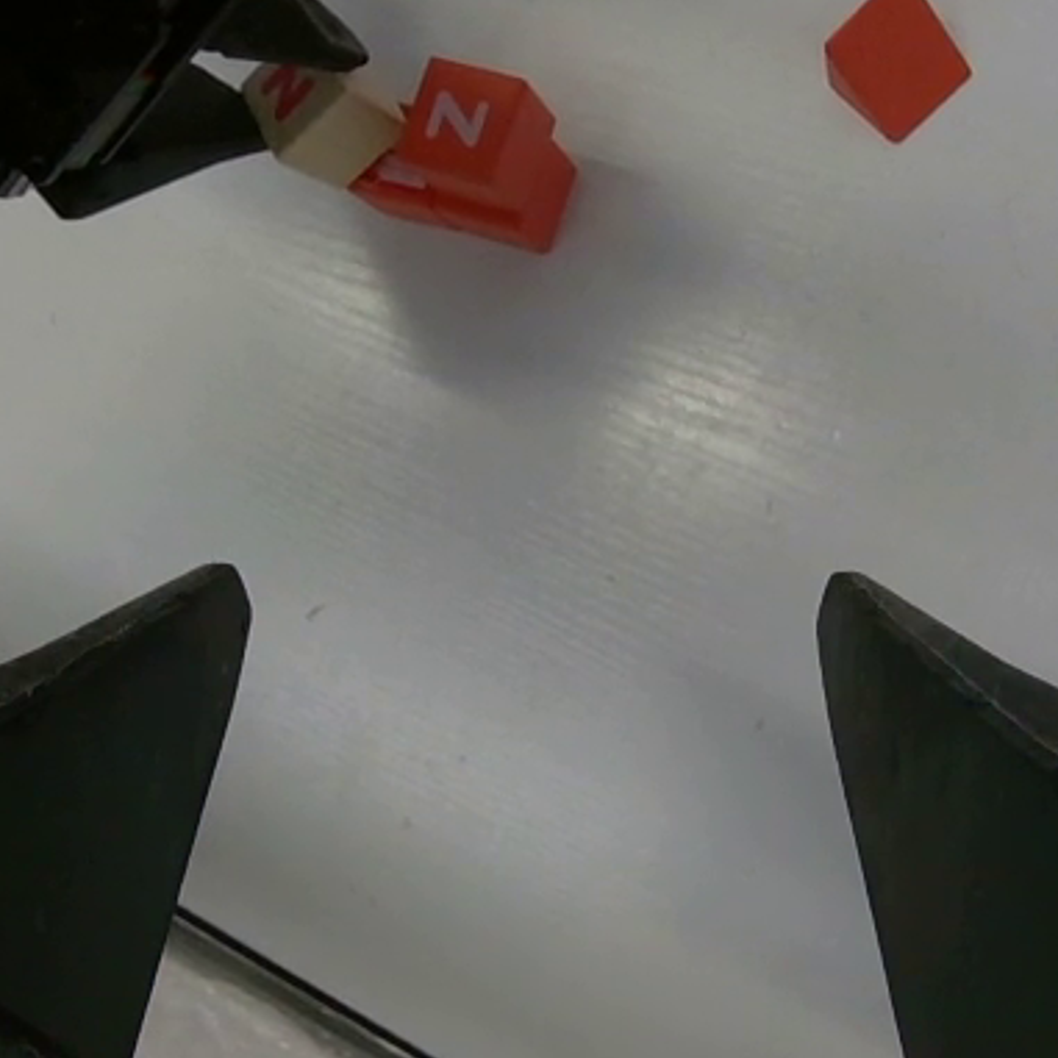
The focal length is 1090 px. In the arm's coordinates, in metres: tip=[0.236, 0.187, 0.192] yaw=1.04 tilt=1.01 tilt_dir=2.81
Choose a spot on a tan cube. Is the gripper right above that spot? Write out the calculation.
Tan cube: pixel (331, 134)
Where the gripper would land: (738, 584)
Offset right in the picture ≈ -0.100 m
Offset up in the picture ≈ 0.122 m
Picture right, in the arm's axes = (cos(yaw), sin(yaw)) = (cos(1.04), sin(1.04)) = (0.506, 0.862)
Picture up, in the arm's axes = (-sin(yaw), cos(yaw)) = (-0.862, 0.506)
Move = offset right × picture right + offset up × picture up = -0.100 × (0.506, 0.862) + 0.122 × (-0.862, 0.506) = (-0.156, -0.024) m
New position = tip + move = (0.236, 0.187) + (-0.156, -0.024) = (0.080, 0.163) m
Distance to move = √((-0.156)² + (-0.024)²) = 0.158 m
Lined up (within 0.02 m)? 0.158 ≥ 0.02, so no
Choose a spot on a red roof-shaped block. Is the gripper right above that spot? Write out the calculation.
Red roof-shaped block: pixel (895, 54)
Where the gripper would land: (738, 584)
Offset right in the picture ≈ 0.048 m
Offset up in the picture ≈ 0.145 m
Picture right, in the arm's axes = (cos(yaw), sin(yaw)) = (cos(1.04), sin(1.04)) = (0.506, 0.862)
Picture up, in the arm's axes = (-sin(yaw), cos(yaw)) = (-0.862, 0.506)
Move = offset right × picture right + offset up × picture up = 0.048 × (0.506, 0.862) + 0.145 × (-0.862, 0.506) = (-0.101, 0.115) m
New position = tip + move = (0.236, 0.187) + (-0.101, 0.115) = (0.135, 0.302) m
Distance to move = √((-0.101)² + 0.115²) = 0.153 m
Lined up (within 0.02 m)? 0.153 ≥ 0.02, so no
